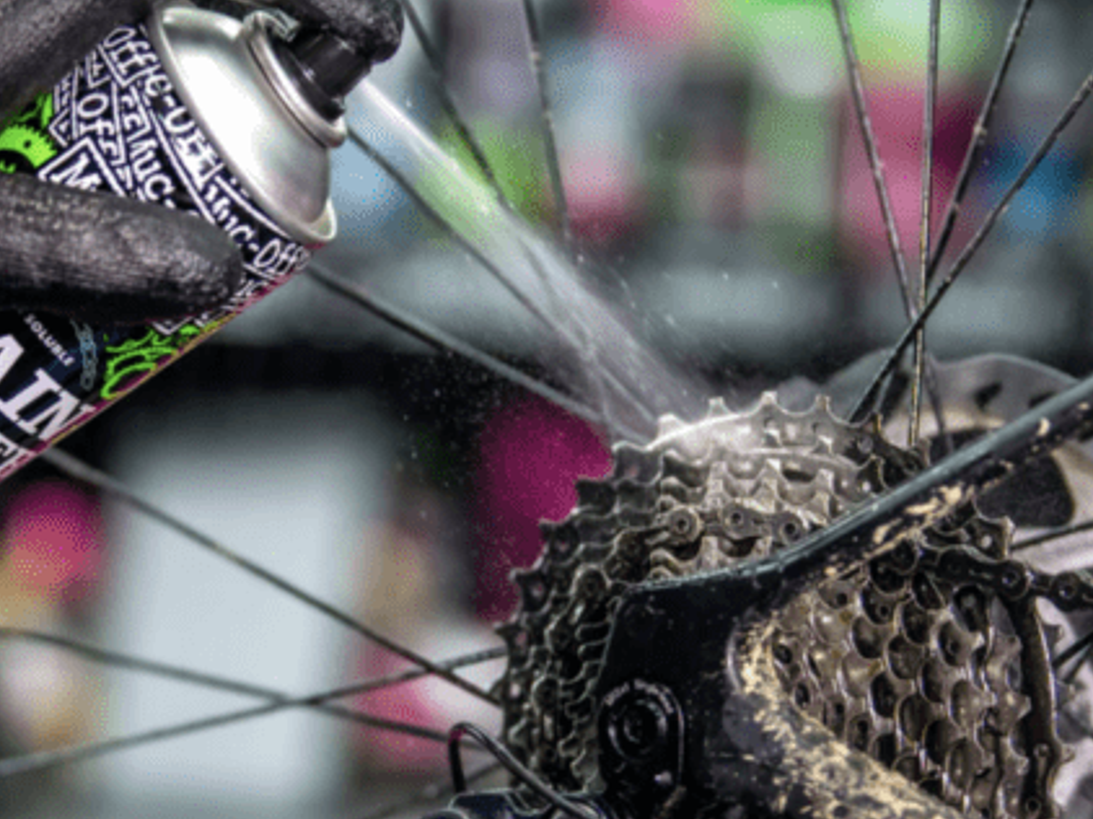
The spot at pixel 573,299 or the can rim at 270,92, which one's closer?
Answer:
The can rim at 270,92
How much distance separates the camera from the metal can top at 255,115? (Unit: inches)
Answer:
22.1 in
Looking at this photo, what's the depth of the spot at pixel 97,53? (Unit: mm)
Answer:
562 mm
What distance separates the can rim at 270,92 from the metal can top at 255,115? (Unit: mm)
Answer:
7 mm
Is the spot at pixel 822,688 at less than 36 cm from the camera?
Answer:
No
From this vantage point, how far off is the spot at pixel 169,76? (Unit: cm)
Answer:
55.6 cm
